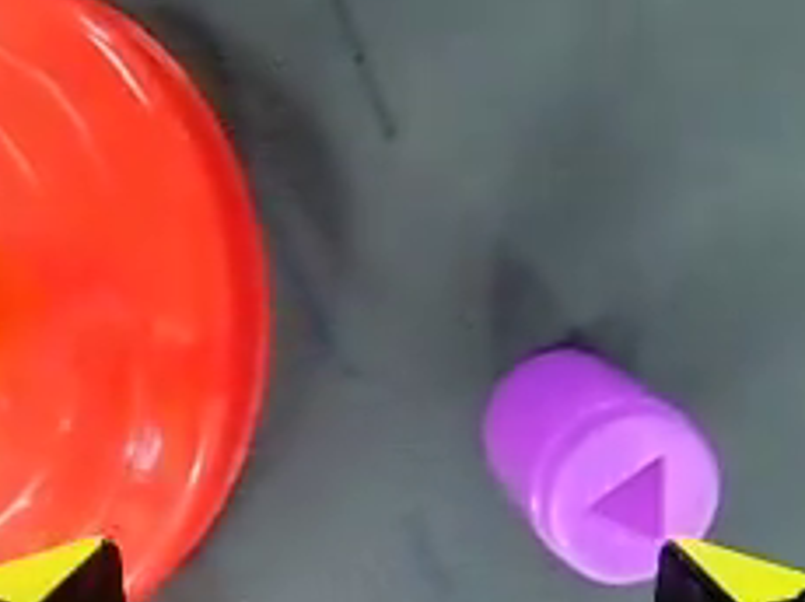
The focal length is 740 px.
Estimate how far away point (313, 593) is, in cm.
16.3
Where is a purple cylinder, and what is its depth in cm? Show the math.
Location: (610, 470)
Edge pixels: (536, 526), (662, 399)
Apparent size = √((662 - 536)² + (526 - 399)²) = 179 px
True size ≈ 2.9 cm
Distance = focal length · true size / apparent size = 740 · 2.9 / 179 = 12.0 cm
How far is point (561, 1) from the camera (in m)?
0.158
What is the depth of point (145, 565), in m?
0.140
